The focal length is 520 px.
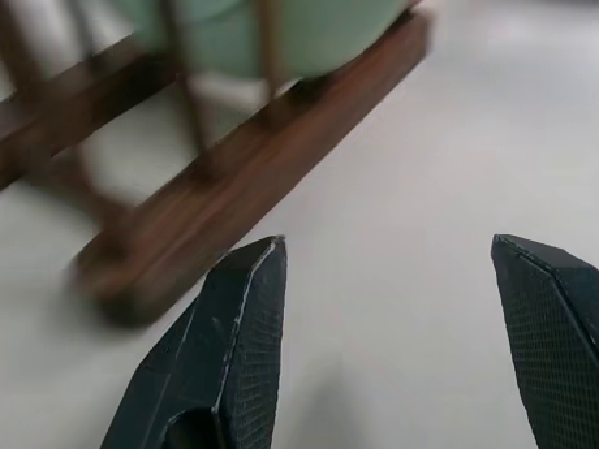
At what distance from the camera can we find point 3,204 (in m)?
0.202

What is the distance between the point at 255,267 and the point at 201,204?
8.8cm

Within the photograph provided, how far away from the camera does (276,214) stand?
191 millimetres

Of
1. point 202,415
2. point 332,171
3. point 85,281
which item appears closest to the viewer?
point 202,415

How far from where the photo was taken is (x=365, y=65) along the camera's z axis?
220 mm

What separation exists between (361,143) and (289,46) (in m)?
0.057

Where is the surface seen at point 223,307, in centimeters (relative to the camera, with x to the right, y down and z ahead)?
(-1.0, 1.2, 7.3)

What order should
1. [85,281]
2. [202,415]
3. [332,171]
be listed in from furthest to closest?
[332,171], [85,281], [202,415]

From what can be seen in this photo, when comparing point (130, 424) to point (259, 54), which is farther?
point (259, 54)

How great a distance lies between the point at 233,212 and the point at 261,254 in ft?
0.286

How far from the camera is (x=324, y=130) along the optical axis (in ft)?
0.663

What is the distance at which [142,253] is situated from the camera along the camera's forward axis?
15.2cm

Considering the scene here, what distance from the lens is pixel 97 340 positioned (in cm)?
15.1

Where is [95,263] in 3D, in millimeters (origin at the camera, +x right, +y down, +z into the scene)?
(-58, 11, 152)

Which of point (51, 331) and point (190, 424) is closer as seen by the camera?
point (190, 424)

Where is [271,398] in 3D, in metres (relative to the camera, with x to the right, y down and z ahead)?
(-0.004, 0.028, 0.084)

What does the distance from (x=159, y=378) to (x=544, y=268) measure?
0.057 m

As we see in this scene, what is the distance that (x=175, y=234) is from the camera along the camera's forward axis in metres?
0.157

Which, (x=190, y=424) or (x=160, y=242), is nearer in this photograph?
(x=190, y=424)

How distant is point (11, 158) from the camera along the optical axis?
206 millimetres

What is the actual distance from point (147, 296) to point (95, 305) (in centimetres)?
1.5

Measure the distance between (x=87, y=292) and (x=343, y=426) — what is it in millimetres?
79

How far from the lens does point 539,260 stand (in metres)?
0.079
